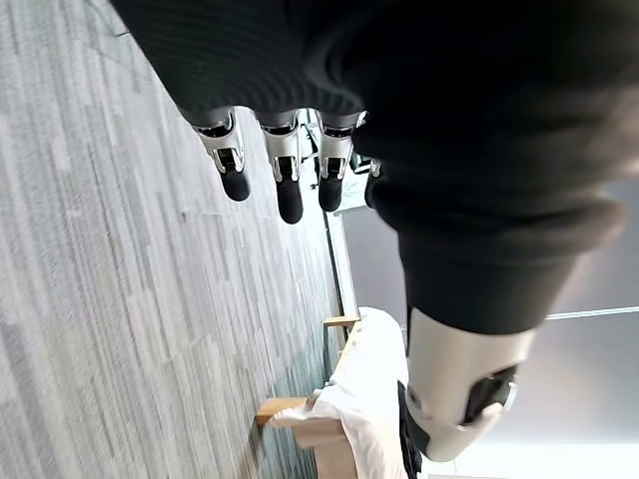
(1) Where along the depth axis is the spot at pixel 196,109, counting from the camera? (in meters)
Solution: 0.099 metres
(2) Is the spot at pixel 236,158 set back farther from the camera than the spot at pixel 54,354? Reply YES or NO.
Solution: NO
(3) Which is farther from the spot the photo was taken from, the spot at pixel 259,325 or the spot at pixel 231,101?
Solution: the spot at pixel 259,325
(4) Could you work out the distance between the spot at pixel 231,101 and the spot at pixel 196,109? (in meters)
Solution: 0.014 metres
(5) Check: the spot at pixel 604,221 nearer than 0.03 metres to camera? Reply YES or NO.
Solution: NO
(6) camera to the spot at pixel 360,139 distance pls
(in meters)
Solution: 0.073 metres
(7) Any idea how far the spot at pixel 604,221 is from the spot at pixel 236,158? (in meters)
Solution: 0.146 metres
